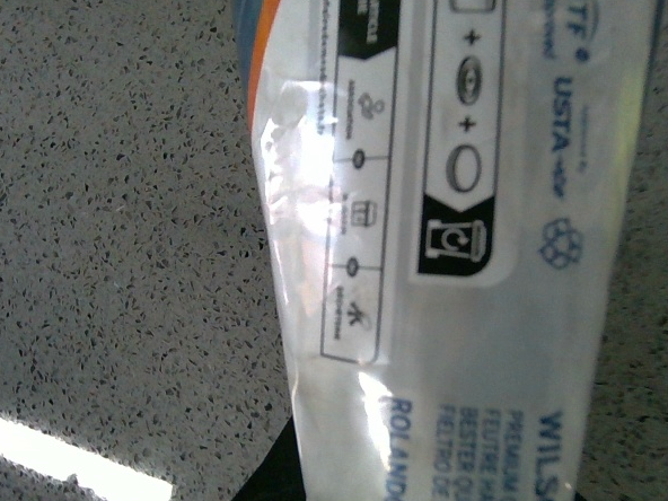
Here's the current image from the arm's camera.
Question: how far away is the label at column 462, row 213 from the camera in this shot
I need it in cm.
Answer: 5.3

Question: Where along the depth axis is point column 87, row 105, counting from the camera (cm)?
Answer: 17.6

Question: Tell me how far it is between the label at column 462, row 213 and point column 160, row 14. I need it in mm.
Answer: 169

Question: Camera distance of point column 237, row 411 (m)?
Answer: 0.152

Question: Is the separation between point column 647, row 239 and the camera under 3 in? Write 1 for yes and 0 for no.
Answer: 0

